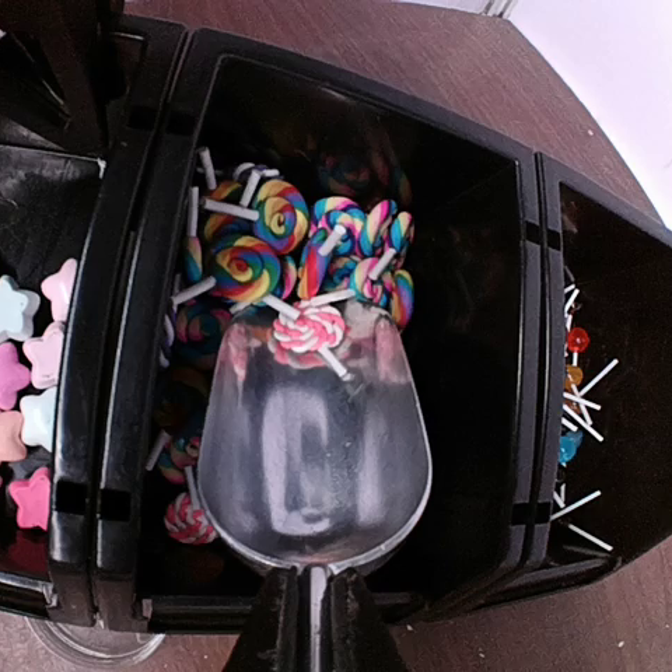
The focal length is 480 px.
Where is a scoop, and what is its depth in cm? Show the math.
Location: (314, 483)
Edge pixels: (199, 486), (429, 486)
Apparent span = 429 - 199 = 230 px
True span ≈ 5.6 cm
Distance from the camera = focal length · true span / apparent span = 480 · 5.6 / 230 = 11.7 cm
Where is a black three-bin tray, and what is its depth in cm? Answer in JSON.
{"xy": [45, 188], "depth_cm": 16.1}
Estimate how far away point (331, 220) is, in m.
0.170
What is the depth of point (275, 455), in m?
0.124
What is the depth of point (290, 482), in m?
0.120
